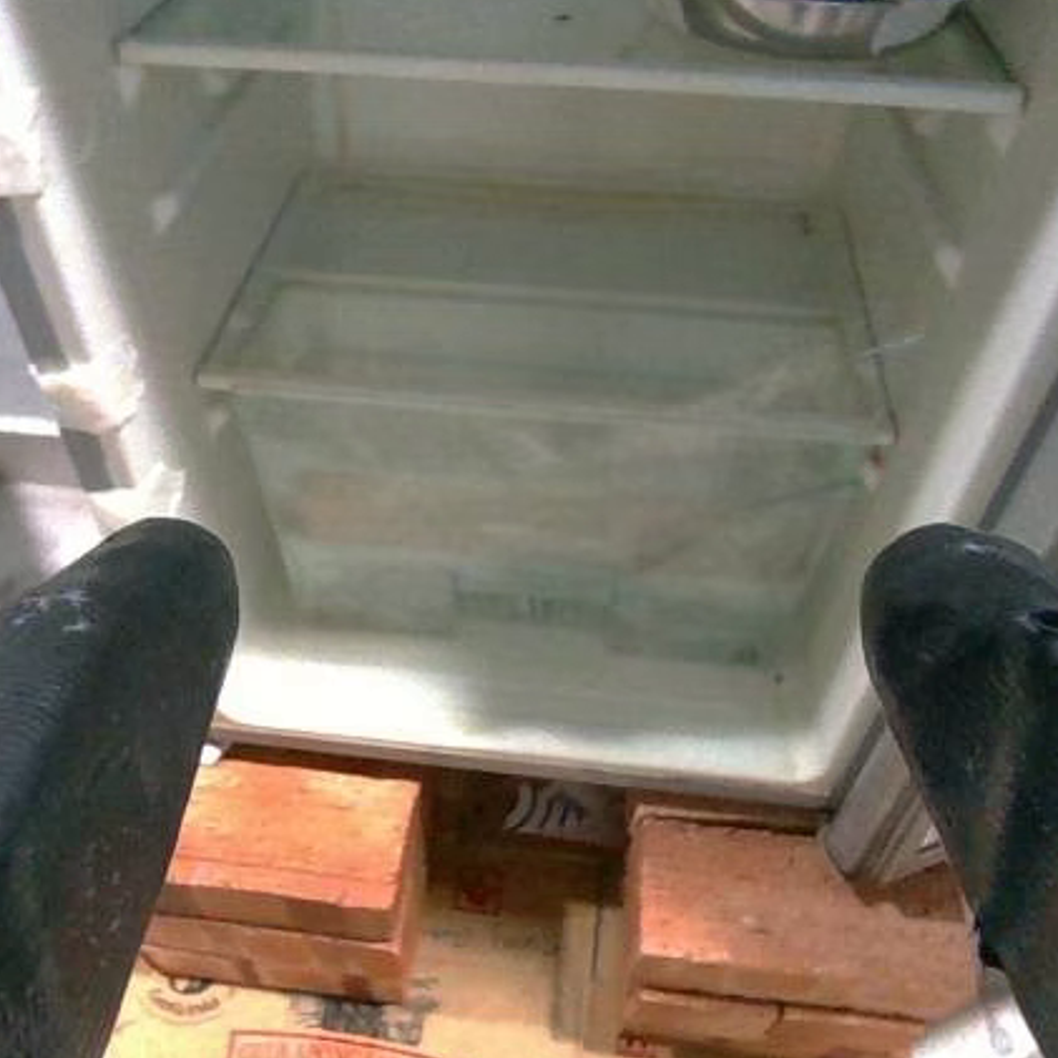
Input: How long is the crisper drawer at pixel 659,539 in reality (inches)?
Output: Approximately 13.5 inches.
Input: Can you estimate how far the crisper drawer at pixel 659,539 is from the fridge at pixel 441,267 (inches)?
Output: Approximately 9.0 inches.
